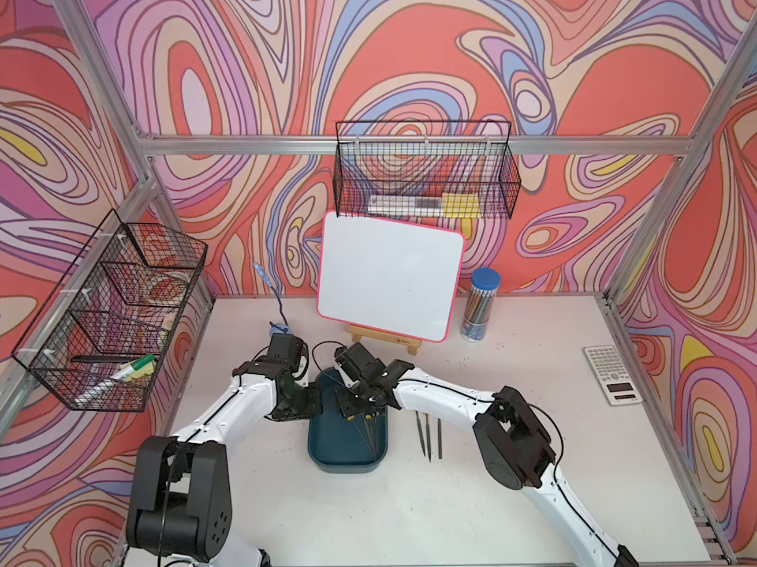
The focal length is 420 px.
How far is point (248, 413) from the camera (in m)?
0.573
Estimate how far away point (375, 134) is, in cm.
91.8
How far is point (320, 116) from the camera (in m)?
0.891
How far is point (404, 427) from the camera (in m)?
0.958
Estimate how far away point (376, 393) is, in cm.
74.4
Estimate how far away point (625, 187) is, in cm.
101.2
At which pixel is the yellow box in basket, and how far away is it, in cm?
(453, 209), 84.4 cm
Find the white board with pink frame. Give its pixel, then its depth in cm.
(408, 285), 102.0 cm
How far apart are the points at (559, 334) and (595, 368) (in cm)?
13.6
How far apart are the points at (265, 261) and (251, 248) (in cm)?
4.9
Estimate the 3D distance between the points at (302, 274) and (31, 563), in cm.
82.3
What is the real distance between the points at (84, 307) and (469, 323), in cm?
80.3
